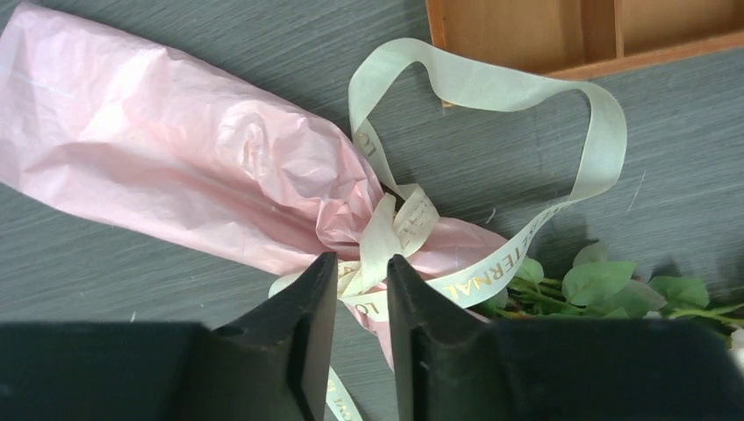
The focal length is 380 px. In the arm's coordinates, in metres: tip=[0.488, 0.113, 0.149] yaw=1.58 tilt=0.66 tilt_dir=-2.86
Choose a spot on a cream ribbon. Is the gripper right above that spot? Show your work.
Cream ribbon: at (476, 85)
Where the gripper would land: (389, 214)
Error right in the picture ≈ 0.046 m
Error up in the picture ≈ 0.072 m
Picture right, in the arm's axes = (cos(yaw), sin(yaw)) = (cos(1.58), sin(1.58)) = (-0.009, 1.000)
Picture up, in the arm's axes = (-sin(yaw), cos(yaw)) = (-1.000, -0.009)
Move = error right × picture right + error up × picture up = 0.046 × (-0.009, 1.000) + 0.072 × (-1.000, -0.009) = (-0.072, 0.045) m
Target = tip + move = (0.488, 0.113) + (-0.072, 0.045) = (0.416, 0.158) m
Distance to move = √((-0.072)² + 0.045²) = 0.085 m
Lined up (within 0.02 m)? 0.085 ≥ 0.02, so no
